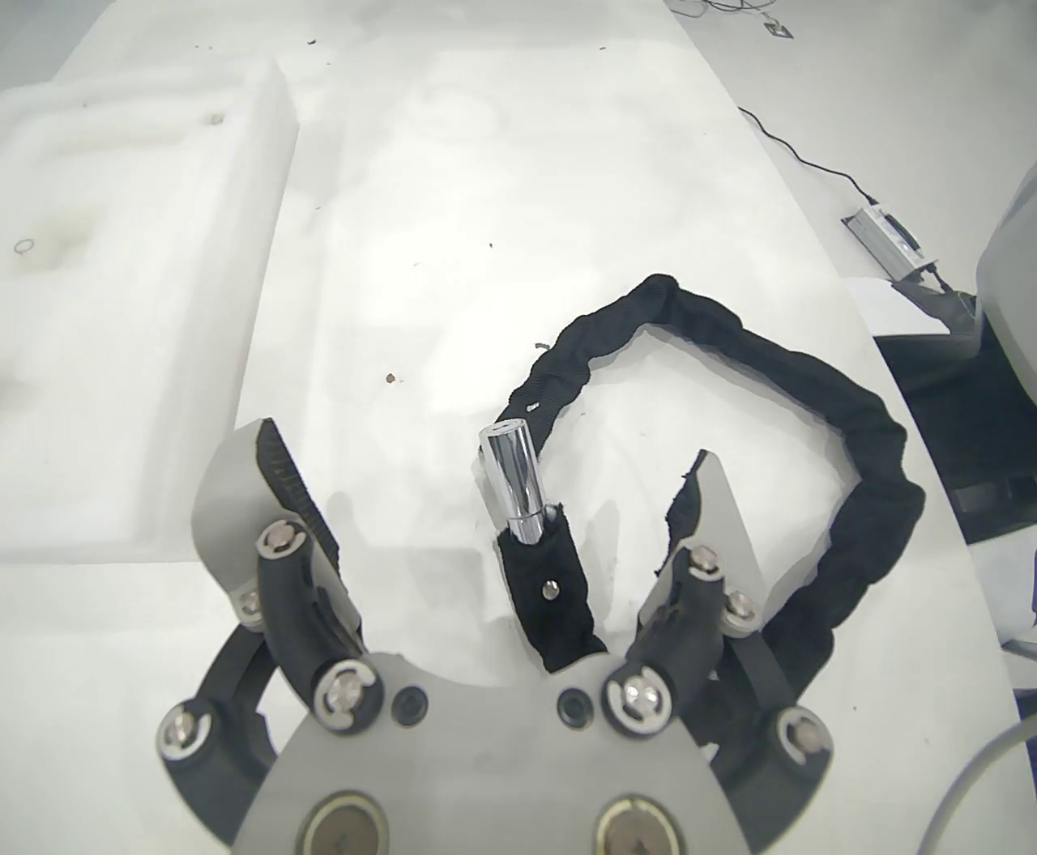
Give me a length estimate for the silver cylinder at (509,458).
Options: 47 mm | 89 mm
47 mm
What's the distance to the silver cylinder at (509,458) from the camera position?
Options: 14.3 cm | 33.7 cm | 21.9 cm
14.3 cm
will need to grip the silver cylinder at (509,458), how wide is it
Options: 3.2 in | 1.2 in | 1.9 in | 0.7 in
0.7 in
